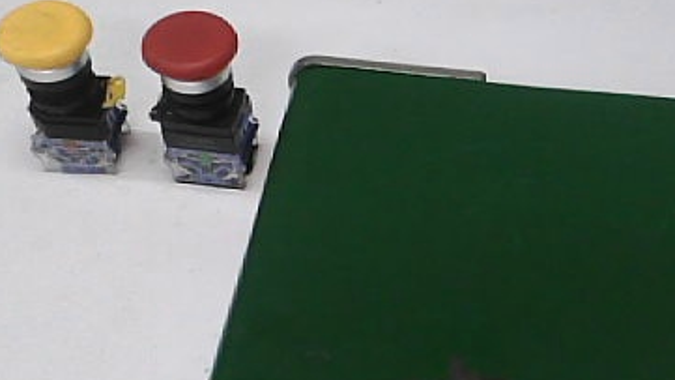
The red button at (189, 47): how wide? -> I'd estimate 37 millimetres.
